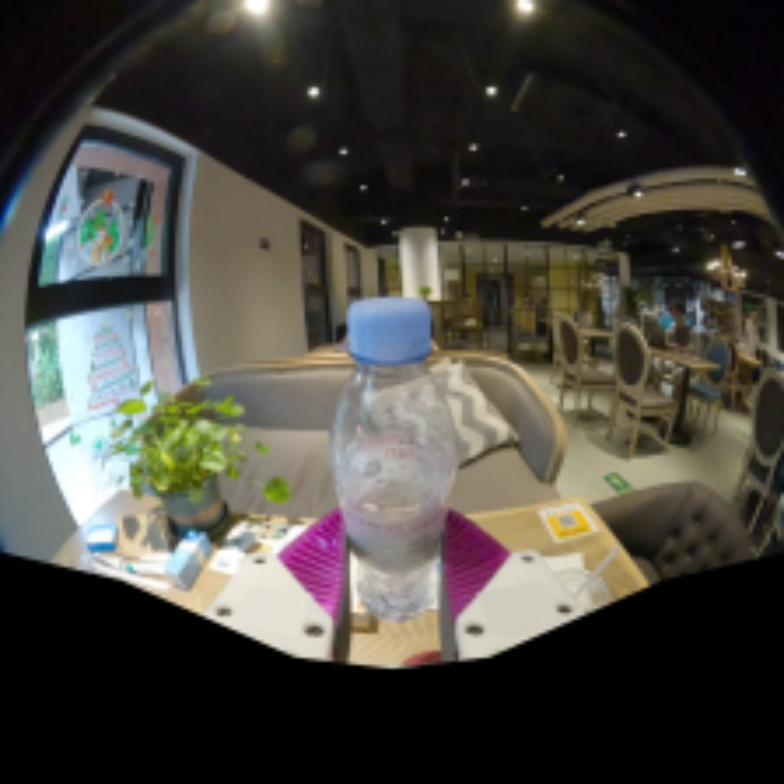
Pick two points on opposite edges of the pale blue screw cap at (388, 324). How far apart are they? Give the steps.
Real size ≈ 1.8 cm
Edges: (388, 299), (388, 365)
Size in pixels = 365 - 299 = 66 px
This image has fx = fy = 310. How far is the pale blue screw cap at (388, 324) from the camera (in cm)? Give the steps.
Depth = focal length · real size / size in pixels = 310 · 1.8 / 66 = 8.5 cm
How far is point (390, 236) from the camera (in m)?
5.464
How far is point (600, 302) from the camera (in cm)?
510.4
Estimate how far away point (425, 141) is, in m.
2.468
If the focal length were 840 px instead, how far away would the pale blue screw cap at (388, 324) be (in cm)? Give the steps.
Depth = focal length · real size / size in pixels = 840 · 1.8 / 66 = 22.9 cm
